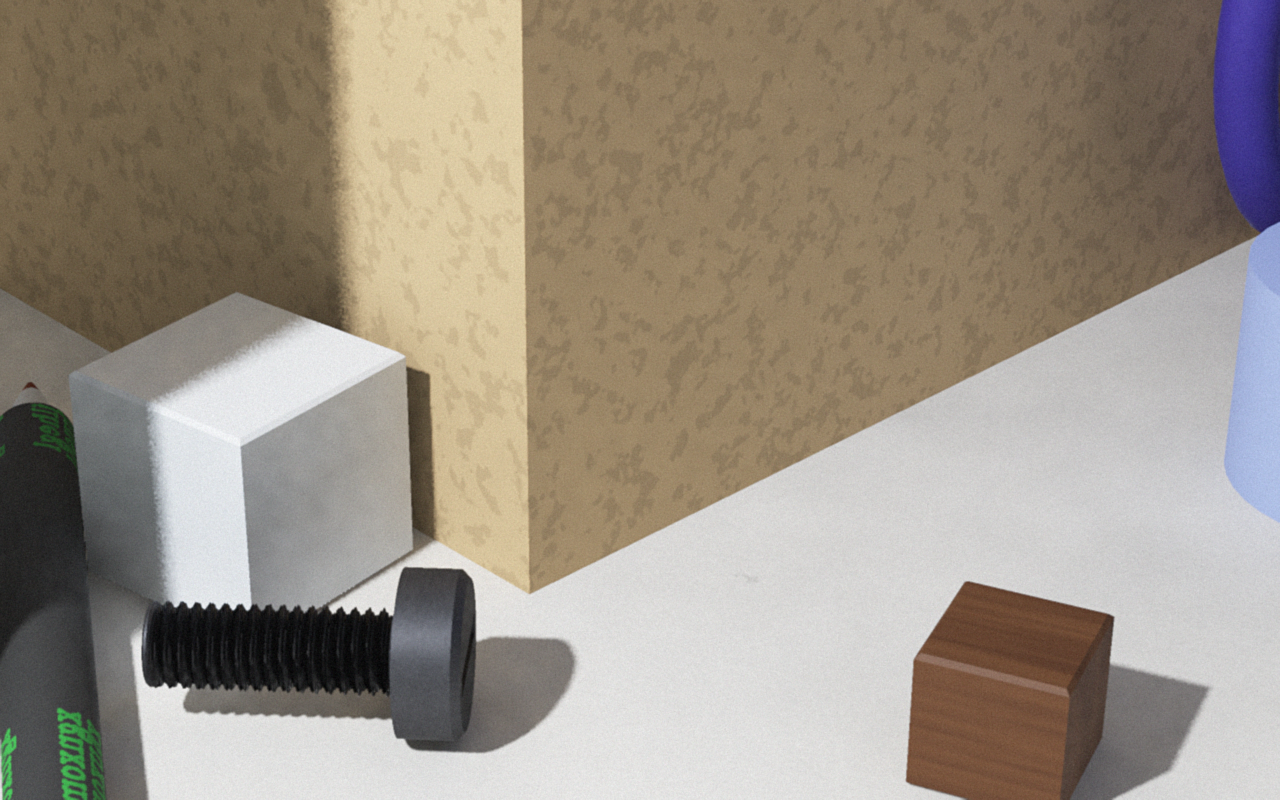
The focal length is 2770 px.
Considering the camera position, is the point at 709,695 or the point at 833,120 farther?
the point at 833,120

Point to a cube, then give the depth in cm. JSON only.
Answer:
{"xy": [1008, 696], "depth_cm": 34.8}

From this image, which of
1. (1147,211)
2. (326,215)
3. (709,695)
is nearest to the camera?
(709,695)

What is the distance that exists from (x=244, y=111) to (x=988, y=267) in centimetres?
12.5

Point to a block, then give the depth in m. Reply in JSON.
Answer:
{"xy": [243, 459], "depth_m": 0.374}

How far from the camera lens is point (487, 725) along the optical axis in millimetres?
372

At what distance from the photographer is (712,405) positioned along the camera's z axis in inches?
16.39

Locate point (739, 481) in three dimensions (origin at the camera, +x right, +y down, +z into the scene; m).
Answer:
(0.015, 0.013, 0.428)

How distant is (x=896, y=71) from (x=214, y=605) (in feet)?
0.436

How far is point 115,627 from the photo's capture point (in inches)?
15.47

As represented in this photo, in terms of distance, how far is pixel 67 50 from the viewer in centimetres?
44.6

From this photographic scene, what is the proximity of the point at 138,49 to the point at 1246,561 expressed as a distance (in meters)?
0.186

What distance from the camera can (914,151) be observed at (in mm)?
430

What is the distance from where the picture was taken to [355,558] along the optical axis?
40.0 centimetres

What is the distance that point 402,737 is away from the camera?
363 millimetres

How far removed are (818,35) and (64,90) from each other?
12.9 cm

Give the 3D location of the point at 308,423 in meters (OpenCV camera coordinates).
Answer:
(-0.046, 0.003, 0.383)

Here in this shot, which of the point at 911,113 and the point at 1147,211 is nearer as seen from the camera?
the point at 911,113

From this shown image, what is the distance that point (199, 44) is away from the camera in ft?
1.369
